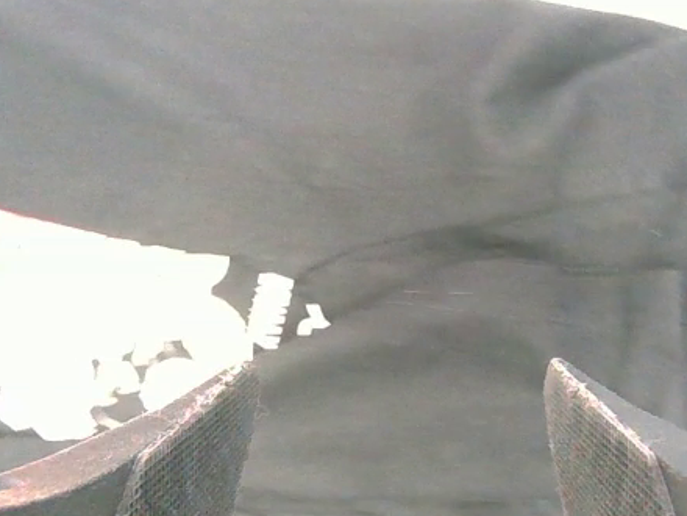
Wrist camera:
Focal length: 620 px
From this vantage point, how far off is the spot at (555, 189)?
It's 24.1 cm away.
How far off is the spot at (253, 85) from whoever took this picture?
27.4 cm from the camera.
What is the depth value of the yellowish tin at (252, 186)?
This image doesn't seem to have a yellowish tin in it.
